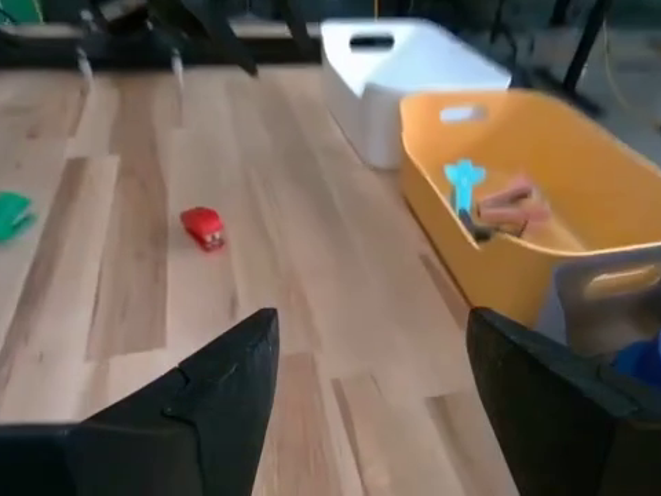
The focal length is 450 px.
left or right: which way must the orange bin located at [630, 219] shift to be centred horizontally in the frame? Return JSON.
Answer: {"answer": "left"}
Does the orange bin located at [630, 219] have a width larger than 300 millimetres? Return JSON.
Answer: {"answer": false}
